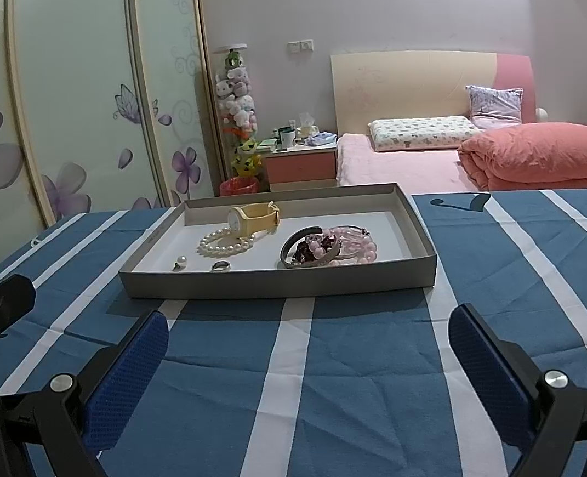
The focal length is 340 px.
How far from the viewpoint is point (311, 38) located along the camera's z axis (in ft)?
6.528

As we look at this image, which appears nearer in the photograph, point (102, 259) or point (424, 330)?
point (424, 330)

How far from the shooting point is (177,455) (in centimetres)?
17.9

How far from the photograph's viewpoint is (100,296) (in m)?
0.353

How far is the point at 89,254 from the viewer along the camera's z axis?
0.459m

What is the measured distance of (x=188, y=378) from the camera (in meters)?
0.243

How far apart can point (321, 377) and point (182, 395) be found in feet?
0.343

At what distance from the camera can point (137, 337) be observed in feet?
0.287

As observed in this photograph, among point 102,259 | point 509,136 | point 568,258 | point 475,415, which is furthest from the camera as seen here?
point 509,136

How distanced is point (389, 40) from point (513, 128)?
119.2cm

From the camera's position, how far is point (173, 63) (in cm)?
172.0

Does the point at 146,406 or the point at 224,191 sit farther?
the point at 224,191

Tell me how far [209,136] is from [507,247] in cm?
222.7

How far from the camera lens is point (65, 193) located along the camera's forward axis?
3.360ft

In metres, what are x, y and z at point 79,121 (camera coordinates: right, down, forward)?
(-0.845, -0.436, 1.072)

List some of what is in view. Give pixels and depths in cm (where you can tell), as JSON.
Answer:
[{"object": "yellow watch", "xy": [255, 219]}, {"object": "pearl earring", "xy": [180, 263], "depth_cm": 38.9}, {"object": "striped cloth", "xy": [365, 405], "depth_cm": 20.4}, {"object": "shallow grey tray", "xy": [277, 287], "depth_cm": 31.3}, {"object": "pearl bracelet", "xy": [226, 243]}]

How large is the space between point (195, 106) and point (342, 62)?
3.324 feet

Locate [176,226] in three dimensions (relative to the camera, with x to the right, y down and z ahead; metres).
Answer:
(-0.172, -0.016, 0.477)
